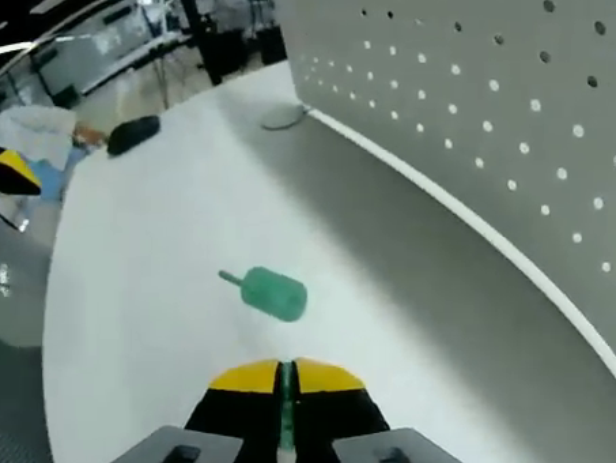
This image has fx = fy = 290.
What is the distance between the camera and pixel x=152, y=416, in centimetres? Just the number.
12.9
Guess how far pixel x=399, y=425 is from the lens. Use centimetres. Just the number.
11.5
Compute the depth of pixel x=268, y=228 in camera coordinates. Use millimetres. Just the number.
216
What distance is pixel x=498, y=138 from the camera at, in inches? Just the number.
5.1
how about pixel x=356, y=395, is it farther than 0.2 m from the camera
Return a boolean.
False
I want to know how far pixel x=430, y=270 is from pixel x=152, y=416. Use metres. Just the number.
0.195
